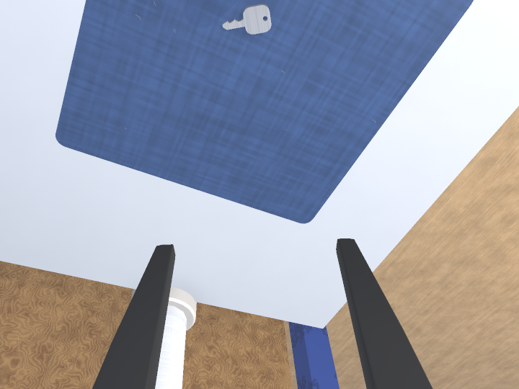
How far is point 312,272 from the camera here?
1.876ft

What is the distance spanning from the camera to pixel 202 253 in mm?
535

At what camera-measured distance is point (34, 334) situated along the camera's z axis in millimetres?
606

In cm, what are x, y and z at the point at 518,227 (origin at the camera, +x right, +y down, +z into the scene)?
(88.7, 11.5, 146.9)

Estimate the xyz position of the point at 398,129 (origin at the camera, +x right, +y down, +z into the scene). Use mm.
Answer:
(143, -67, 440)

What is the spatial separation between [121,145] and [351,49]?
238mm

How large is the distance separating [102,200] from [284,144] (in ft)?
0.684

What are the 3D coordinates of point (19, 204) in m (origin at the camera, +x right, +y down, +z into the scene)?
(-0.261, 0.011, 0.468)

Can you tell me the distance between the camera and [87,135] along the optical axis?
419 mm

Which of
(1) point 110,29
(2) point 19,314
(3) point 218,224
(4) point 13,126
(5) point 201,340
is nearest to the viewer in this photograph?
(1) point 110,29

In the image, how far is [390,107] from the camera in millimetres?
423

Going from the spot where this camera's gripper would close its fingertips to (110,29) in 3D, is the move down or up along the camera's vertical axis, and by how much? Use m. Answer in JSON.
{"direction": "up", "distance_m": 0.156}

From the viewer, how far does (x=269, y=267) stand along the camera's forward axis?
0.560 m

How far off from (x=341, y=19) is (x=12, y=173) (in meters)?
0.357

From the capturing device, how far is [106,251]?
1.712 ft

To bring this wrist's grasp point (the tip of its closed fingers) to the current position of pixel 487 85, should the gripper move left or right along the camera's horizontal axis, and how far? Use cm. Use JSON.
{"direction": "right", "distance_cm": 22.2}

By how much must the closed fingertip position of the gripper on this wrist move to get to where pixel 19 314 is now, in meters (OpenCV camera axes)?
(-0.344, 0.155, 0.469)

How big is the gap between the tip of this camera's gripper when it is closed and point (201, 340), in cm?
61.2

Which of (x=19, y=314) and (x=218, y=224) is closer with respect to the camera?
(x=218, y=224)

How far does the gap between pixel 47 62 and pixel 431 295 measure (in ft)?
5.389

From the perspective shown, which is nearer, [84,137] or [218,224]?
[84,137]

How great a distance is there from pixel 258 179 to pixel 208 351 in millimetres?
368

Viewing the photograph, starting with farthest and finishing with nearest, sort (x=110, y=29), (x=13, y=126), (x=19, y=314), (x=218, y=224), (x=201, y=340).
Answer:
(x=201, y=340)
(x=19, y=314)
(x=218, y=224)
(x=13, y=126)
(x=110, y=29)

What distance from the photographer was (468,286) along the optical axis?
1659 mm

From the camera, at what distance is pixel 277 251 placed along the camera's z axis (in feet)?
1.778

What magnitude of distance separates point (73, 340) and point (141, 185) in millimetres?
307
